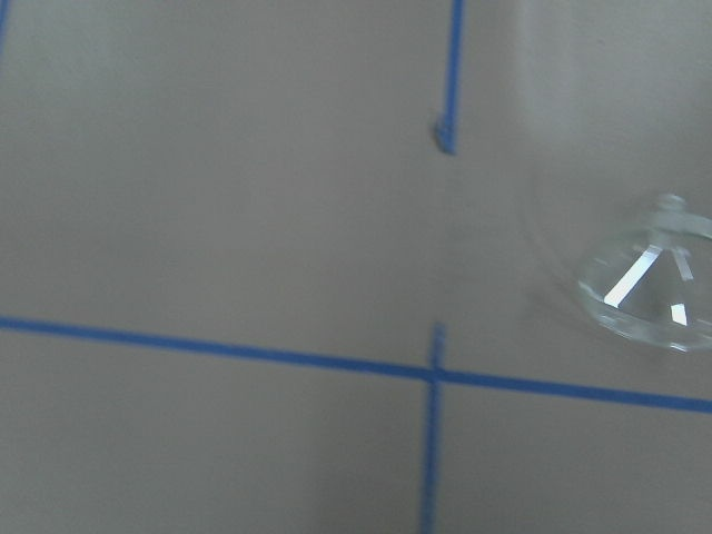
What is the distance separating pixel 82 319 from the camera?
1.346 ft

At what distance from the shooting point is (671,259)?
396mm

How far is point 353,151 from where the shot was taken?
0.417 metres

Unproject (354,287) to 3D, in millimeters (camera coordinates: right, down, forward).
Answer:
(-2, 14, 403)

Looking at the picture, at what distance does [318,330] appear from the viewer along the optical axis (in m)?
0.400

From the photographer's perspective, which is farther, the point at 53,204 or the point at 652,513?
the point at 53,204

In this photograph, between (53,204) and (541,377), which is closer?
(541,377)

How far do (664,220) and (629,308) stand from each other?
7.5 centimetres

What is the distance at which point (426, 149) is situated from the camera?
41.5cm

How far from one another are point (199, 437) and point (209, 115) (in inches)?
10.13

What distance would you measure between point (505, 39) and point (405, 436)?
32.7cm

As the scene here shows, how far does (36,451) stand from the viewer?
400 mm

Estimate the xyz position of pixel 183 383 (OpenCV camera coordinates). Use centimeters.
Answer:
(-13.4, 8.7, 40.0)

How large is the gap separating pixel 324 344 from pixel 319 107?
0.192 metres

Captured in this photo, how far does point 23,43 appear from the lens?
441 millimetres

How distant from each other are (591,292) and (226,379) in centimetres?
28.8

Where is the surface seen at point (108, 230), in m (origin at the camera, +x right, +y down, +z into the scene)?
(-0.201, -0.032, 0.419)

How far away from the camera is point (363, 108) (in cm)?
42.1

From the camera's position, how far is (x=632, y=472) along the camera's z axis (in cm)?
37.8

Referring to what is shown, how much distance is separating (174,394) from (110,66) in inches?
10.96
